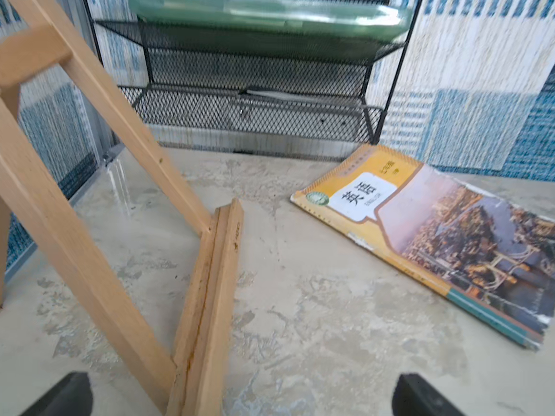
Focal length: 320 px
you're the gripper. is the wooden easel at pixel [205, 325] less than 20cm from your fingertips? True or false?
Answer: True.
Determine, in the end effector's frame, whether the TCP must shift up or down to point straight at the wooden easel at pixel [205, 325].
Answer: Down.
